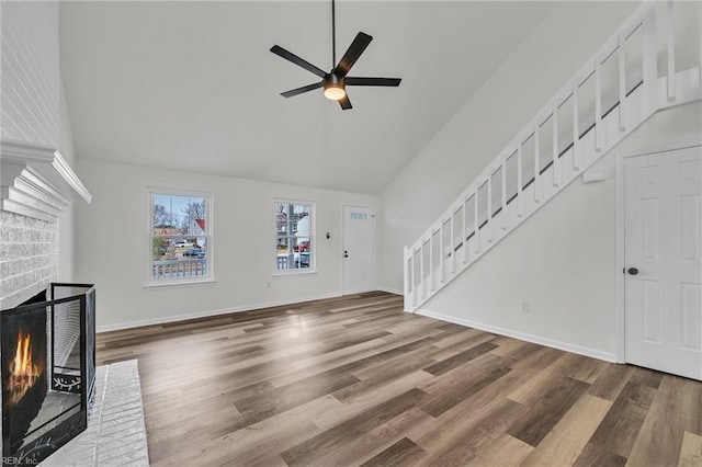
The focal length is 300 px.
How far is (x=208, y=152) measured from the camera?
4.51 m

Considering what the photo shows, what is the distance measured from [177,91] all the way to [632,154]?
494 cm

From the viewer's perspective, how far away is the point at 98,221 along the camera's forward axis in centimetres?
409

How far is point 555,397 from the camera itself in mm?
2422

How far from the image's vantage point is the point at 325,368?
9.61ft

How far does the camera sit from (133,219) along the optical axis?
4.36 metres

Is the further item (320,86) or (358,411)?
(320,86)

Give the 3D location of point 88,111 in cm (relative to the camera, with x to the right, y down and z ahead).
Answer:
(-302, -141, 350)

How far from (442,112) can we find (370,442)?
208 inches

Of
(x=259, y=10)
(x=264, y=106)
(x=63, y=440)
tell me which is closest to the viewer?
(x=63, y=440)

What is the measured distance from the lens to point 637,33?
11.8 feet

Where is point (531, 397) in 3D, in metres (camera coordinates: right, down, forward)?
(1.44, 1.31, 2.42)

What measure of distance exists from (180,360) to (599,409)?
3716 mm

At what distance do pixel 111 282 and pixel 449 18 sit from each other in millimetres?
5770

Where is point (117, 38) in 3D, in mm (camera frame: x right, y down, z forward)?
(-2224, -1858, 2900)

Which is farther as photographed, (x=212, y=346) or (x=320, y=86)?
(x=212, y=346)

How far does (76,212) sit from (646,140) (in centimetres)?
660

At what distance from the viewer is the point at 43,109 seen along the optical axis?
2279 mm

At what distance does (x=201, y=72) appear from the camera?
343cm

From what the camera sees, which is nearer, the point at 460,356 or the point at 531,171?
the point at 460,356

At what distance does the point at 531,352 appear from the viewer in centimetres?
335

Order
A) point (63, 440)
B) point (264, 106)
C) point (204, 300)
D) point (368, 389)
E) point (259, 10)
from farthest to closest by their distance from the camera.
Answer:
point (204, 300) > point (264, 106) > point (259, 10) > point (368, 389) > point (63, 440)

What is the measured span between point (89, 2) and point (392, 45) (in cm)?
318
